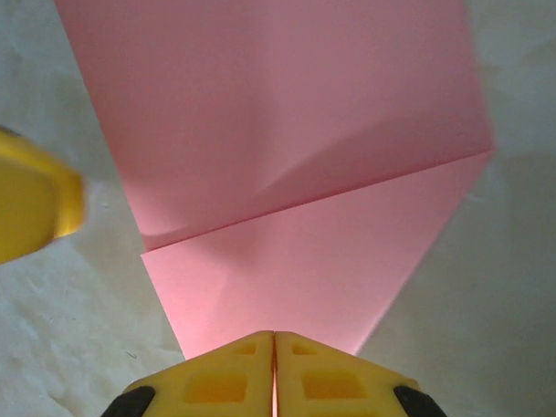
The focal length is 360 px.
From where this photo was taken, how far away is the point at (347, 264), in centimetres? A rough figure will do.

11cm.

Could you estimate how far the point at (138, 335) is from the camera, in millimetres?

143mm.

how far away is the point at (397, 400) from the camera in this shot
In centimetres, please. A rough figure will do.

6cm.

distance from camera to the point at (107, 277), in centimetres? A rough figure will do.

15cm.

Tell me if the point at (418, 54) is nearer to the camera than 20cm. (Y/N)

Y.

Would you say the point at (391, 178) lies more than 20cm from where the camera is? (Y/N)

N.

